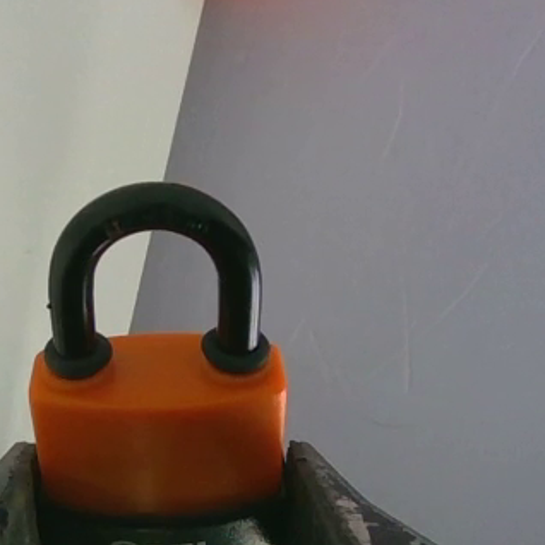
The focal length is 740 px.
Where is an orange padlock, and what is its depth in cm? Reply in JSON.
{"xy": [156, 407], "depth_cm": 11.6}
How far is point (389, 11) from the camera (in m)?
0.605
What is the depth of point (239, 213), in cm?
69.6
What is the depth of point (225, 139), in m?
0.678
